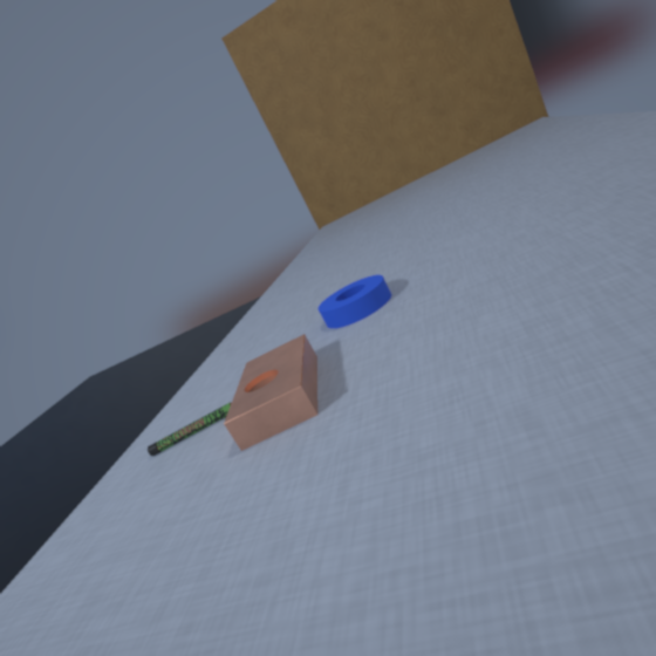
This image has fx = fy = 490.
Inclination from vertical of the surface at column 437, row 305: 90 degrees
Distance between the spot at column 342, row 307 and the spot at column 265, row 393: 14.2 cm
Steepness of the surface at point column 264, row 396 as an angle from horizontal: 0 degrees
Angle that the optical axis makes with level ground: 16 degrees
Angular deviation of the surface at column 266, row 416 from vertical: 0 degrees
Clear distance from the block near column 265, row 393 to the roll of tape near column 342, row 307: 5.1 cm
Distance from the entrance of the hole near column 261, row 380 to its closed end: 0.4 cm
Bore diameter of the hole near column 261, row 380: 2.8 cm
